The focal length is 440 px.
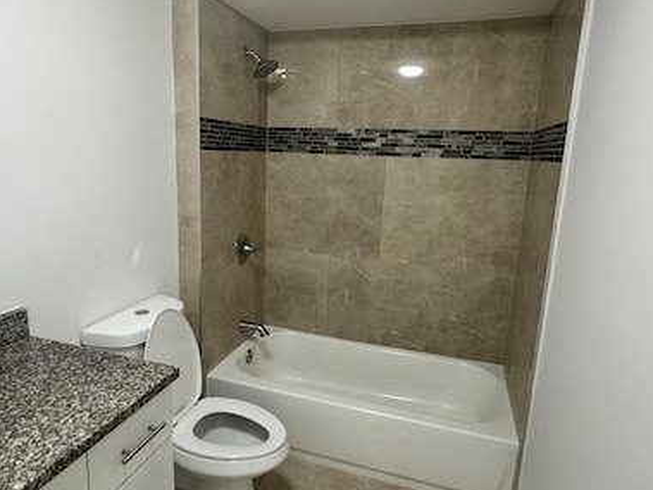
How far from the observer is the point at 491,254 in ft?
7.83

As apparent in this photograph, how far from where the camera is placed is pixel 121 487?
104 cm

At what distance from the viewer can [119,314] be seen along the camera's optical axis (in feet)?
5.40

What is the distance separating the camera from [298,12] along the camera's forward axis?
2129 mm

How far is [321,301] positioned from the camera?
270 cm

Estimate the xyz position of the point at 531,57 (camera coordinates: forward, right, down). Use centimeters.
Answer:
(219, 98, -90)

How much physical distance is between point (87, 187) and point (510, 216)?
197 centimetres

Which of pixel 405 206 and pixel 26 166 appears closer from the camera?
pixel 26 166

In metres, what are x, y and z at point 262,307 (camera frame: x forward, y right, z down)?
(2.79, -0.41, 0.40)

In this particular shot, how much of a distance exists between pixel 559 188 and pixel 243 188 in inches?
58.3

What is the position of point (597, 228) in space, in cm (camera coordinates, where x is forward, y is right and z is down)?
(123, 72, -4)

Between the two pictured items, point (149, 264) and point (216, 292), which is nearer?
point (149, 264)

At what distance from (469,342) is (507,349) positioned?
7.9 inches

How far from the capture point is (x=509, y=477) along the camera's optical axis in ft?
6.17

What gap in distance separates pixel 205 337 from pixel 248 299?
0.50 metres

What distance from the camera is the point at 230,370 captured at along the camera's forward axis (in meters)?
2.24

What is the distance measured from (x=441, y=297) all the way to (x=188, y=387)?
141cm

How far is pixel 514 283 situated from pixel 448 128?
0.87 metres

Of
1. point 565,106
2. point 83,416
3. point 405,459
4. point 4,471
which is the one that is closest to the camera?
point 4,471

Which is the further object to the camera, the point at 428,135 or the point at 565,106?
the point at 428,135

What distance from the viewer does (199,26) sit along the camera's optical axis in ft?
5.97

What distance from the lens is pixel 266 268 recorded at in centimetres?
275

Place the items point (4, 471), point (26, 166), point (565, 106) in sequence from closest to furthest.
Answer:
point (4, 471) → point (26, 166) → point (565, 106)
